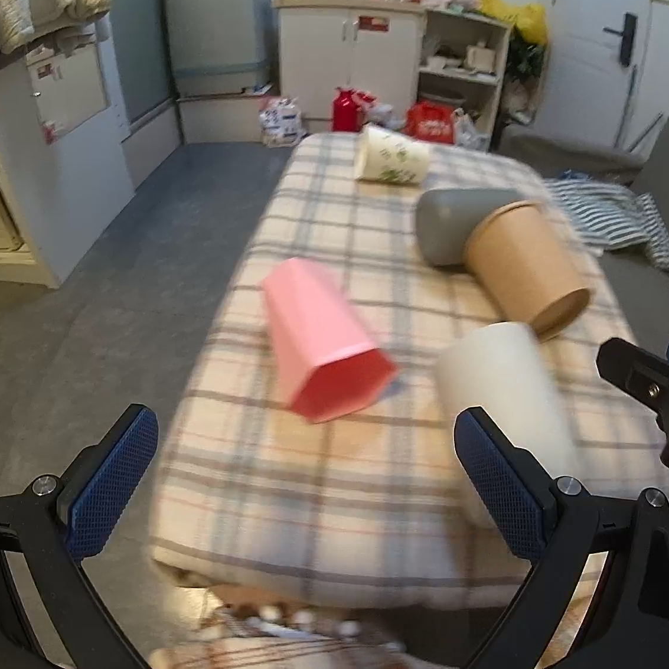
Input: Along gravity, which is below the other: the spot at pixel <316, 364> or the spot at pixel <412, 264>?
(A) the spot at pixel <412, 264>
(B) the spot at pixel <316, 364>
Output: A
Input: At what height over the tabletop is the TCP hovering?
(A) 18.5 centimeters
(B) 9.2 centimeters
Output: B
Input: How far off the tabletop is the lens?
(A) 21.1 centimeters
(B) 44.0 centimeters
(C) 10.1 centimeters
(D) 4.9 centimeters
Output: A
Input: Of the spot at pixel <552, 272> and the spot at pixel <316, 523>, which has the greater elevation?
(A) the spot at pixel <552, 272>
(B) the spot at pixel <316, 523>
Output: A
